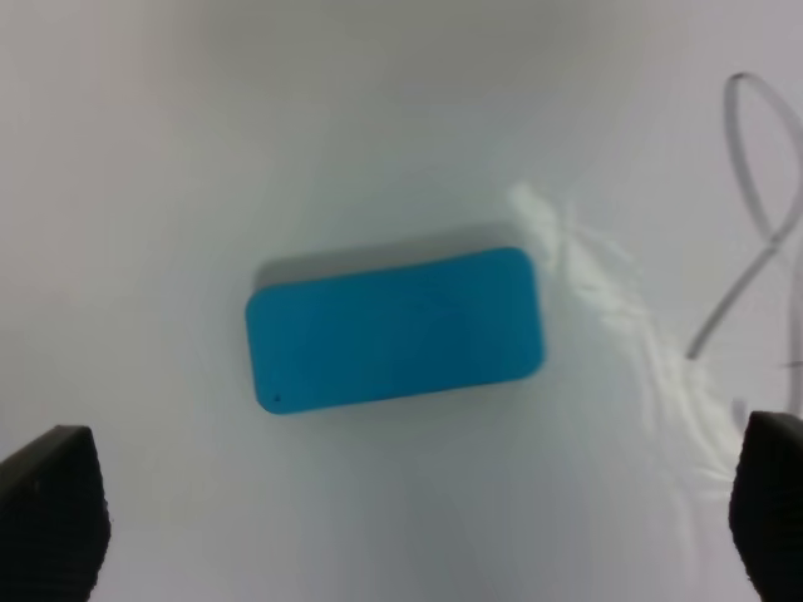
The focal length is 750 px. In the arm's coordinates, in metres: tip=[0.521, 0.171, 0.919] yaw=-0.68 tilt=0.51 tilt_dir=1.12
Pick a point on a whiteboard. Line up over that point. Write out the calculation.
Whiteboard: pixel (193, 144)
Spot straight below the gripper: (464, 433)
Error right in the picture ≈ -0.100 m
Error up in the picture ≈ 0.107 m
Picture right, in the arm's axes = (cos(yaw), sin(yaw)) = (cos(-0.68), sin(-0.68)) = (0.778, -0.629)
Picture up, in the arm's axes = (-sin(yaw), cos(yaw)) = (0.629, 0.778)
Move = error right × picture right + error up × picture up = -0.100 × (0.778, -0.629) + 0.107 × (0.629, 0.778) = (-0.010, 0.146) m
Goal = tip + move = (0.521, 0.171) + (-0.010, 0.146) = (0.511, 0.317) m
Distance to move = √((-0.010)² + 0.146²) = 0.146 m
Lined up already (within 0.02 m)? 0.146 ≥ 0.02, so no
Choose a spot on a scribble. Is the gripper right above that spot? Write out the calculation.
Scribble: pixel (773, 238)
Spot straight below the gripper: (464, 433)
Error right in the picture ≈ 0.105 m
Error up in the picture ≈ 0.066 m
Picture right, in the arm's axes = (cos(yaw), sin(yaw)) = (cos(-0.68), sin(-0.68)) = (0.778, -0.629)
Picture up, in the arm's axes = (-sin(yaw), cos(yaw)) = (0.629, 0.778)
Move = error right × picture right + error up × picture up = 0.105 × (0.778, -0.629) + 0.066 × (0.629, 0.778) = (0.123, -0.015) m
Goal = tip + move = (0.521, 0.171) + (0.123, -0.015) = (0.644, 0.156) m
Distance to move = √(0.123² + (-0.015)²) = 0.124 m
Lined up (within 0.02 m)? 0.124 ≥ 0.02, so no
